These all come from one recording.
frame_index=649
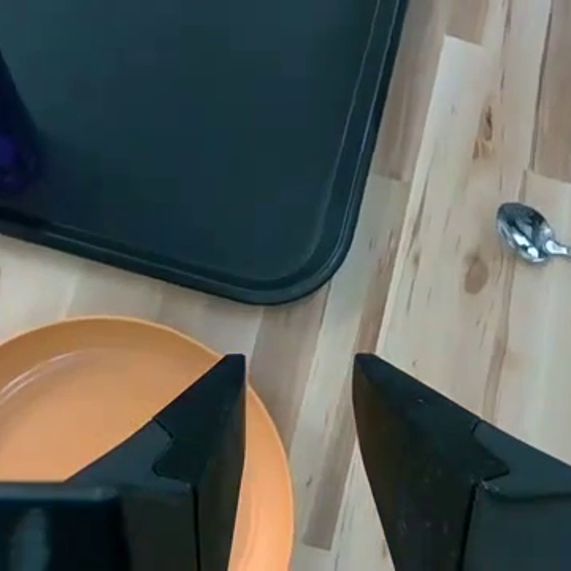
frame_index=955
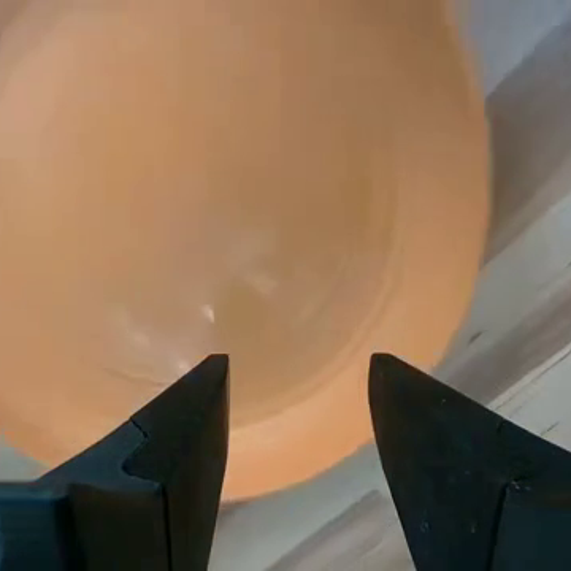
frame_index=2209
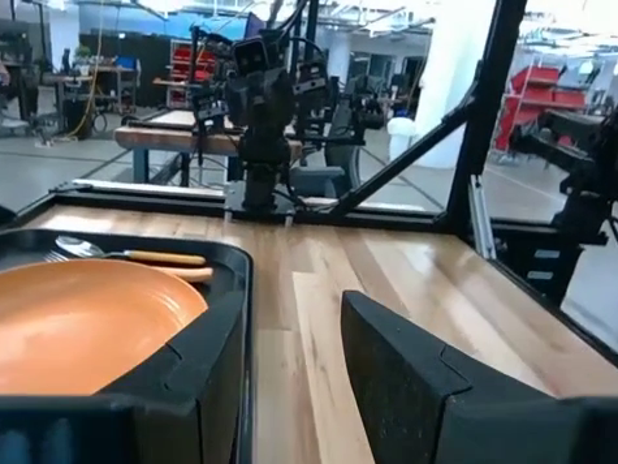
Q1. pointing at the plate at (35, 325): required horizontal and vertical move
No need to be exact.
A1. Slide 22 cm left and 16 cm down.

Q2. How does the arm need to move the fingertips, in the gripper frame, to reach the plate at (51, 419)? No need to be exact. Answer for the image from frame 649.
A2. The move is 15 cm left, 15 cm down and 20 cm forward.

